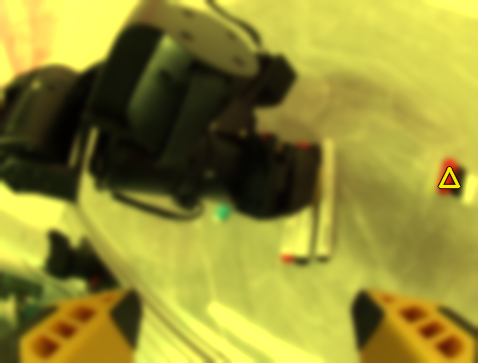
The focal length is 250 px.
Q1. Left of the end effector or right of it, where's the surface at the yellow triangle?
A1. right

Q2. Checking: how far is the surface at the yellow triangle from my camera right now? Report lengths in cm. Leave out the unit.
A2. 20.4

